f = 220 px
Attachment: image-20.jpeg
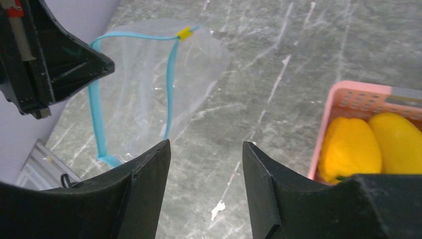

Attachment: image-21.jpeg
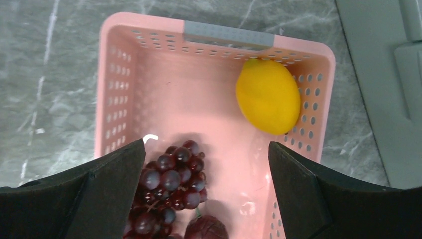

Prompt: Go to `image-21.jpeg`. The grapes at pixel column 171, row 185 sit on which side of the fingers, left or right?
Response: left

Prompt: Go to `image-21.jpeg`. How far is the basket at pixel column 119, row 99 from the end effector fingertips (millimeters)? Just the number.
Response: 115

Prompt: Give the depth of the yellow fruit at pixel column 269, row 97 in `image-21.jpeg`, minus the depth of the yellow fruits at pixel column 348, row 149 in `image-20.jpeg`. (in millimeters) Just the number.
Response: -53

